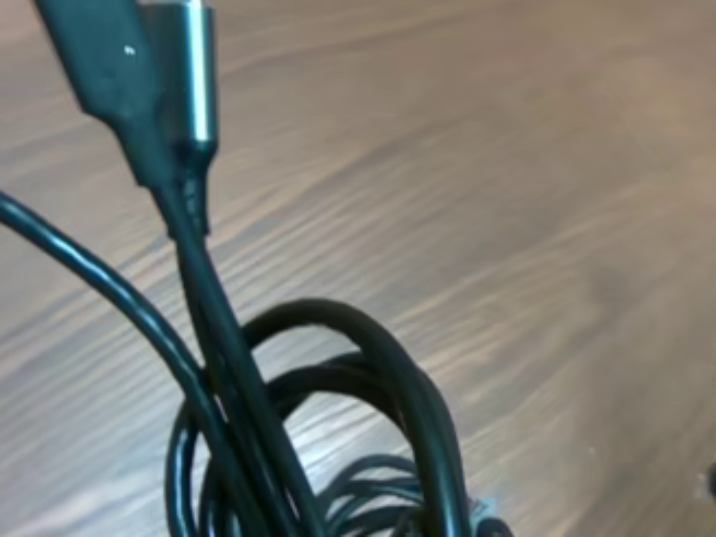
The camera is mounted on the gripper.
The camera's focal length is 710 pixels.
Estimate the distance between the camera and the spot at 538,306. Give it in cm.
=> 48.1 centimetres
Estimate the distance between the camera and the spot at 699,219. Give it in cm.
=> 54.5 centimetres
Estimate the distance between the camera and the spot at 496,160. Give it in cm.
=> 53.5 centimetres
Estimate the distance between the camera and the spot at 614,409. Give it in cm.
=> 45.3 centimetres
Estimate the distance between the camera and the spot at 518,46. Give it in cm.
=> 59.8 centimetres
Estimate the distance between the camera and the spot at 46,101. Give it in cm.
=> 49.0 centimetres
